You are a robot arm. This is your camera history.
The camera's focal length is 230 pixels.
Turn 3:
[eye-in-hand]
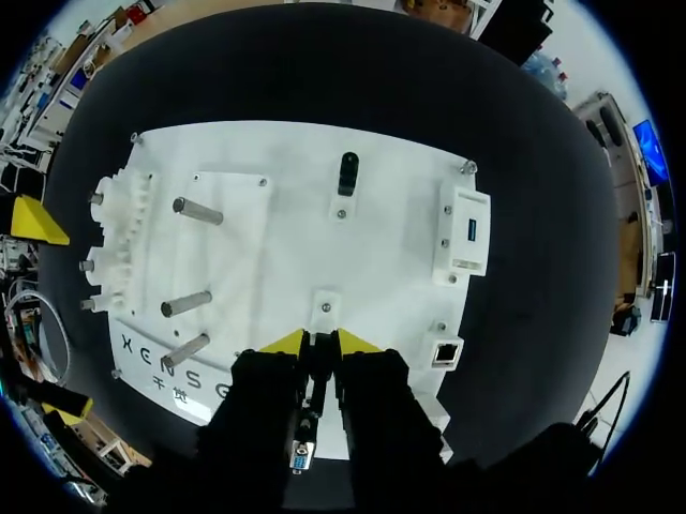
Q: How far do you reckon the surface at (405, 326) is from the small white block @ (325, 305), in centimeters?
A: 5.2 cm
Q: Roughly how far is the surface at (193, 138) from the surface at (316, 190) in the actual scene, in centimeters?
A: 10.8 cm
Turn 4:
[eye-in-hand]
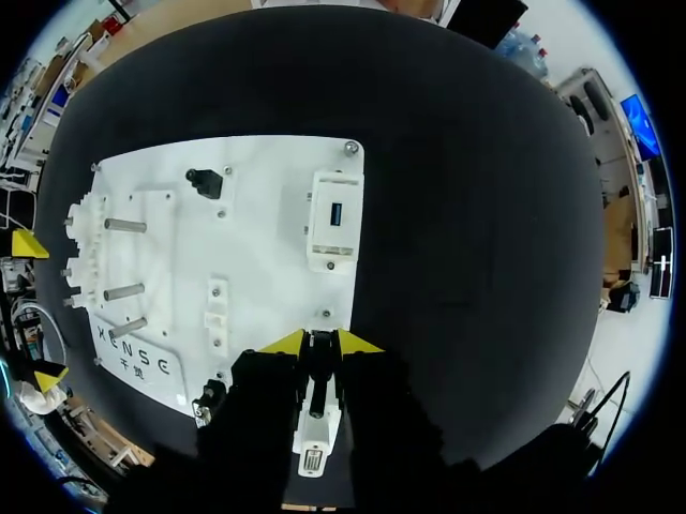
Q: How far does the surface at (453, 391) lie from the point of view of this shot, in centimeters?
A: 15.5 cm
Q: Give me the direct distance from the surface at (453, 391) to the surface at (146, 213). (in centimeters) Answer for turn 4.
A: 30.8 cm
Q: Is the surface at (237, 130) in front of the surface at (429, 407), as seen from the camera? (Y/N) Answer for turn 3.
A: N
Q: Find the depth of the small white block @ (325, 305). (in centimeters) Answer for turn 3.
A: 13.1 cm
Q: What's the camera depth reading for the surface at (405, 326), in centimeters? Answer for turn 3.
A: 13.1 cm
